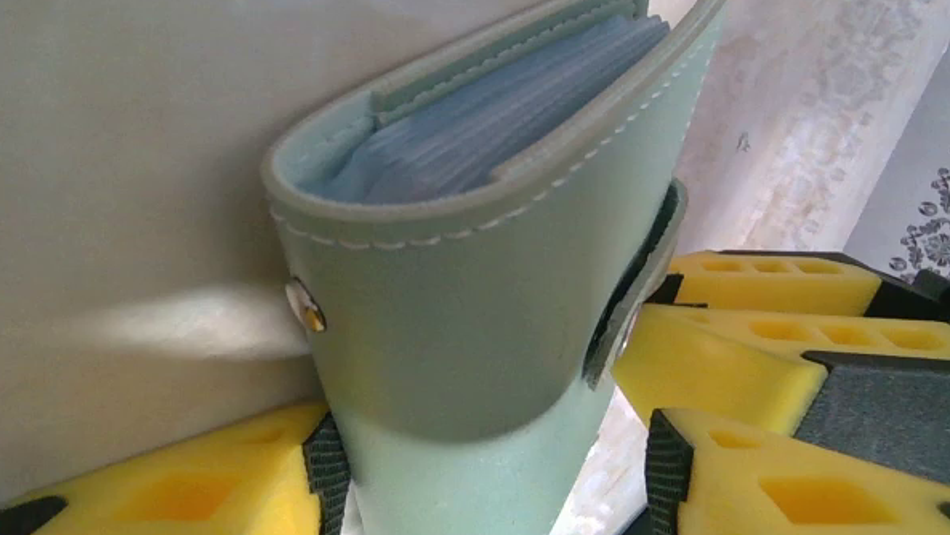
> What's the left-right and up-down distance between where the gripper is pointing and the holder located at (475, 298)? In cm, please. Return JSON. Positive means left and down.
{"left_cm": 0.3, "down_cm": -3.3}
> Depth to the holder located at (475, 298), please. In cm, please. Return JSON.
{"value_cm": 6.8}
